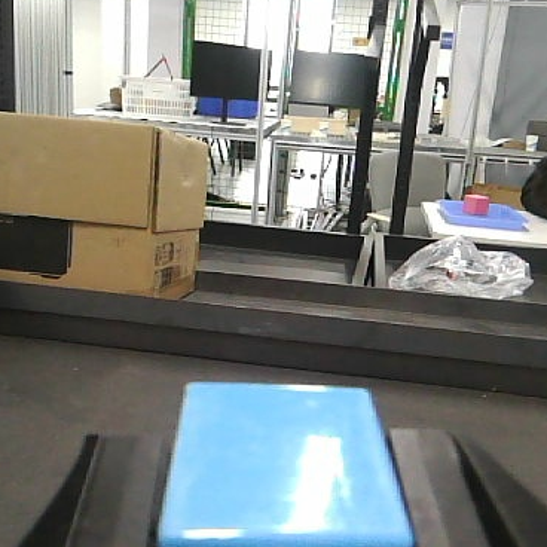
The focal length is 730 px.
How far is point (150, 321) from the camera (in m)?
0.93
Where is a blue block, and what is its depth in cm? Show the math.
Position in the image: (287, 506)
Endpoints: (158, 524), (412, 524)
Apparent size = 412 - 158 = 254 px
Actual size ≈ 2.9 cm
Depth = focal length · actual size / apparent size = 730 · 2.9 / 254 = 8.3 cm
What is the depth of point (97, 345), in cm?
95.3
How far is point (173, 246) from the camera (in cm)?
101.4
